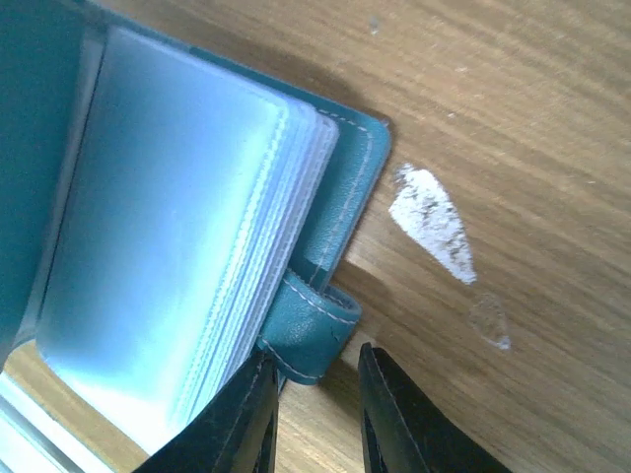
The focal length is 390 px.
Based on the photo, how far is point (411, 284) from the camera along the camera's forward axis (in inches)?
3.63

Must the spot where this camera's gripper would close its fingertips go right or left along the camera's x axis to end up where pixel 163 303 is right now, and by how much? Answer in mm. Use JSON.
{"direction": "left", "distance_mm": 37}

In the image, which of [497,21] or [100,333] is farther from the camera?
[100,333]

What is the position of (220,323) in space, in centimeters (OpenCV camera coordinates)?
(-2.2, 1.9, 8.7)

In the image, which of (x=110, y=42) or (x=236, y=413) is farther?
(x=110, y=42)

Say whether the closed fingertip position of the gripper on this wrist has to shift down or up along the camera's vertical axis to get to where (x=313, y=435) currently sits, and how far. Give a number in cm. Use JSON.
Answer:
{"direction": "down", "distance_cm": 2.3}

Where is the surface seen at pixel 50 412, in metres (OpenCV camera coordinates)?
(-0.103, 0.067, 0.148)

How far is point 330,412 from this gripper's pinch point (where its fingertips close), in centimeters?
1.8

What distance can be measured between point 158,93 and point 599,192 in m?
0.094

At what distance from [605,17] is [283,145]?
0.066m

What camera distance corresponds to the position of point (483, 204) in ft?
0.276

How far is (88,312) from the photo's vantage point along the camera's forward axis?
0.326 feet

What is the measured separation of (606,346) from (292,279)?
6.9cm

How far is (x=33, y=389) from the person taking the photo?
14.9 cm

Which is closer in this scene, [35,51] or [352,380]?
[35,51]

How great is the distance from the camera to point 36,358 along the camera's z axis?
145 millimetres

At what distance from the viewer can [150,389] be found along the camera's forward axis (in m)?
0.095

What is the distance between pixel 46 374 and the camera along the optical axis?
0.475 feet

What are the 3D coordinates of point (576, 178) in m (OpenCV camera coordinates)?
(0.053, -0.012, 0.078)

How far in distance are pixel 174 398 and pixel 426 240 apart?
2.82 inches

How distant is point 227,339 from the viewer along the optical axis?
8.8cm

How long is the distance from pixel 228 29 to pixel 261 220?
0.179 feet

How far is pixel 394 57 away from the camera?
0.282ft

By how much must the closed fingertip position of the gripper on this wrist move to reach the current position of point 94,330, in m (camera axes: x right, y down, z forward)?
(-0.058, -0.009, 0.004)
